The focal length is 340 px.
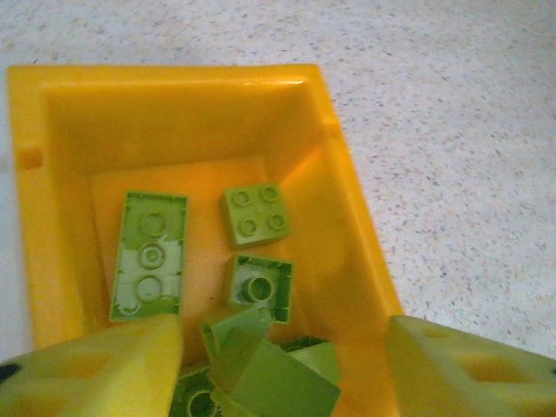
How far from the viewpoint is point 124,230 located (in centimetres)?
16.7

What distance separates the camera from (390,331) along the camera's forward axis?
89 millimetres

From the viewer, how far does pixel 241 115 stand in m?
0.158

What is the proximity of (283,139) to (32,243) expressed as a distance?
0.119 meters

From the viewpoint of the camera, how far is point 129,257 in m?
0.165

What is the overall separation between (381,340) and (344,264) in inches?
1.32

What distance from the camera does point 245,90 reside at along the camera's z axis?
0.464 ft

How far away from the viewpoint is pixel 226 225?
0.188 meters

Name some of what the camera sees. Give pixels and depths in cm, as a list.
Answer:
- yellow bin (174, 78): 12.7 cm

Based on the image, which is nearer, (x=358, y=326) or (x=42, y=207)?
(x=42, y=207)

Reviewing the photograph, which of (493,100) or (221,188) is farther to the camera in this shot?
(493,100)

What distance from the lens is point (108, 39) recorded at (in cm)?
20.8

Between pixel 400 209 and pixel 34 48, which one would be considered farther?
pixel 400 209

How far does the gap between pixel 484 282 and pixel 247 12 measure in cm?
26.7

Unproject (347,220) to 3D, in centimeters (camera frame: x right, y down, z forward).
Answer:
(2.9, 0.5, 13.9)

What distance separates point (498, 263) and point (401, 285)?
0.093 m

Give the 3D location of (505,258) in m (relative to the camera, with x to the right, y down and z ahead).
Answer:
(0.178, 0.039, 0.262)

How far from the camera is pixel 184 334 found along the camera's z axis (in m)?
0.172
